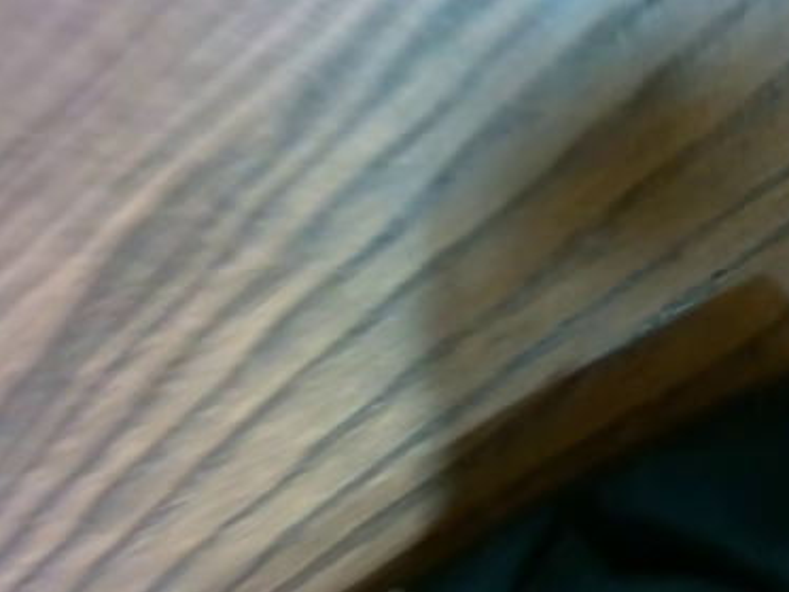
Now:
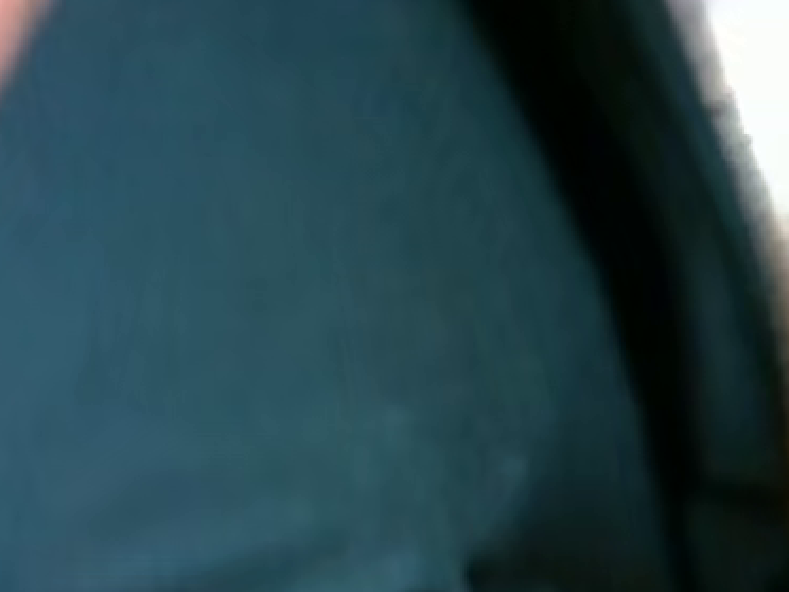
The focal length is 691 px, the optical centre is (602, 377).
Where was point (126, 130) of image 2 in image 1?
out of view
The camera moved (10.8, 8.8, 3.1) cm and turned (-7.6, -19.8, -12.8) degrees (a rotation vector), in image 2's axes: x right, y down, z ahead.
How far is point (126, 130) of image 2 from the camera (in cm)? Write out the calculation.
In image 1: out of view, so can't triangulate
Estimated depth ≈ 11.8 cm
